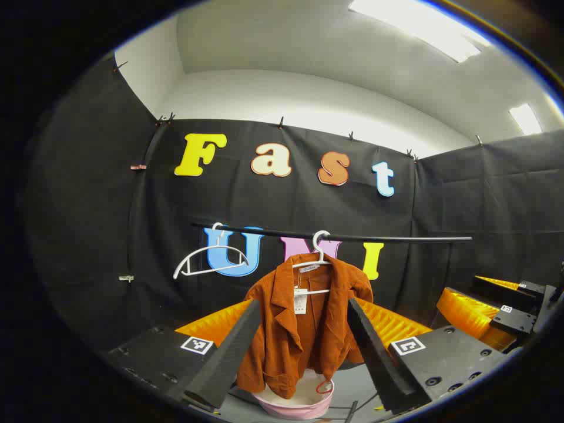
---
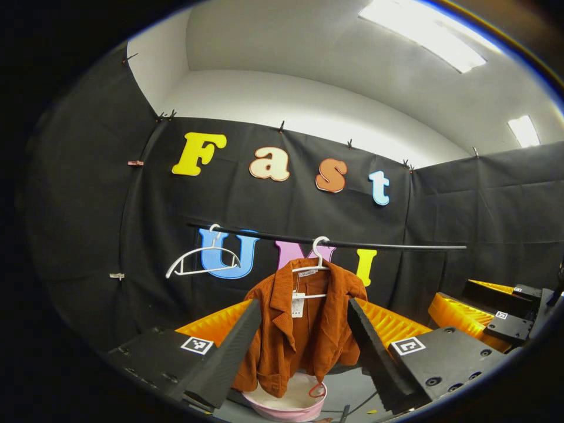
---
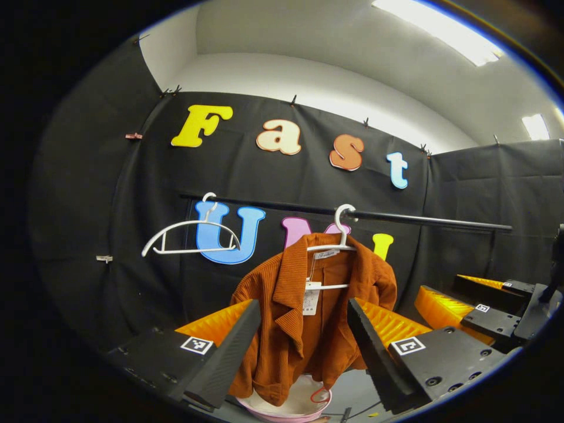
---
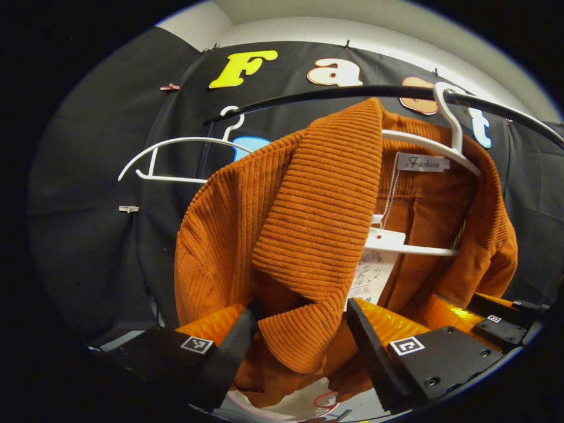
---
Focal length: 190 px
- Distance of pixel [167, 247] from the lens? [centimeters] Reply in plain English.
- 77.8 cm from the camera.
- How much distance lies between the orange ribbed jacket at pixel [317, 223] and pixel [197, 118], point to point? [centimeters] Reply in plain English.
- Best guess: 90.8 cm.
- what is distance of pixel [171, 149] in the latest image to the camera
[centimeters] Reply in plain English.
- Roughly 75.5 cm from the viewpoint.
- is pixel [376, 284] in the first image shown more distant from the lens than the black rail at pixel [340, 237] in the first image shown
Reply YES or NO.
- YES
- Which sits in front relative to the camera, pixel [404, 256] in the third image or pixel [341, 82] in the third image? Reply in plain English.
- Pixel [404, 256] in the third image, I think.
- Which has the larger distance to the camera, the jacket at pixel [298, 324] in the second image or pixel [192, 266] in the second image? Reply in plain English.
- Pixel [192, 266] in the second image is further away.
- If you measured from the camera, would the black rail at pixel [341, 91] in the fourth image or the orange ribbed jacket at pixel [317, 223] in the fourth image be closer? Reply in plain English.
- It's the orange ribbed jacket.
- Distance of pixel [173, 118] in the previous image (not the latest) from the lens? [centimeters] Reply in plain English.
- Its depth is about 86.7 cm.
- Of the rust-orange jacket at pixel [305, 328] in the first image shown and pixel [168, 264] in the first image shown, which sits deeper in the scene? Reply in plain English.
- The farther one is pixel [168, 264] in the first image shown.
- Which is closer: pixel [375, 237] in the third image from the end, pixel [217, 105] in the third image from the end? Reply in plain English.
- The closer one is pixel [375, 237] in the third image from the end.
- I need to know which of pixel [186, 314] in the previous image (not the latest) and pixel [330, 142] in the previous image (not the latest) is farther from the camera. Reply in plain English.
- Pixel [330, 142] in the previous image (not the latest) is further.
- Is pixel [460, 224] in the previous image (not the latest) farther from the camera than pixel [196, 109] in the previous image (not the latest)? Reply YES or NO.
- NO
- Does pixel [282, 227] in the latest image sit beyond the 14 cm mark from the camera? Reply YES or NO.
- NO
